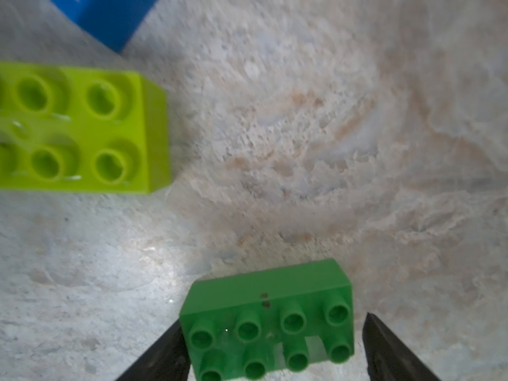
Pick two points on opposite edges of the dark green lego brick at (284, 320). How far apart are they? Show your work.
Actual size ≈ 6.0 cm
Edge pixels: (184, 337), (352, 309)
Size in the image = √((352 - 184)² + (337 - 309)²) = 170 px
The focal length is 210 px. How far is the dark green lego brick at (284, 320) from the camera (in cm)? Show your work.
Distance from the camera = focal length · actual size / size in the image = 210 · 6.0 / 170 = 7.4 cm
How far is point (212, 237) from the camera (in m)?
0.10
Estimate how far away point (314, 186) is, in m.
0.10
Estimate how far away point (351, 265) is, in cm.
10.5
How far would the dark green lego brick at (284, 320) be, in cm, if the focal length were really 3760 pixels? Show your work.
Distance from the camera = focal length · actual size / size in the image = 3760 · 6.0 / 170 = 132.7 cm
